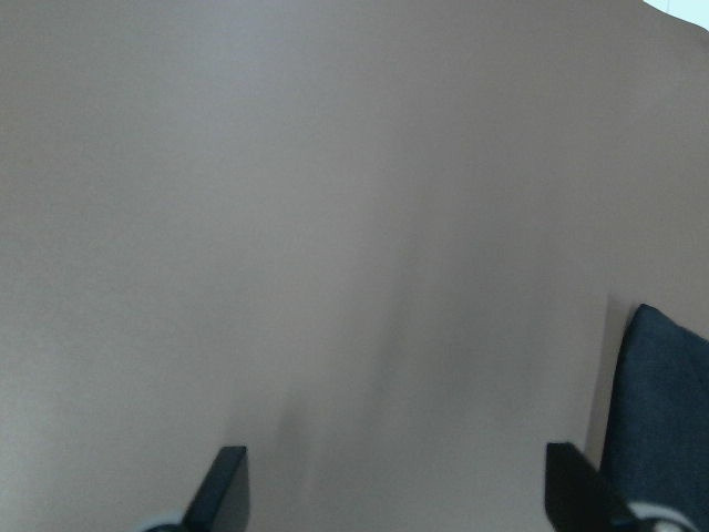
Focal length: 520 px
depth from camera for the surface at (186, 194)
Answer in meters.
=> Close to 0.219 m.
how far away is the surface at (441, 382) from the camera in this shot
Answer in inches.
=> Roughly 8.9 in from the viewpoint.
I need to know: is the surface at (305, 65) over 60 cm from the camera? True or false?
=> false
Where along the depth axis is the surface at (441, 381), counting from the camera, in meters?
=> It's about 0.227 m away.
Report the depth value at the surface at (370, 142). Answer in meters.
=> 0.257 m, roughly.
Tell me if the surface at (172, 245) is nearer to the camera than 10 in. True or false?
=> true
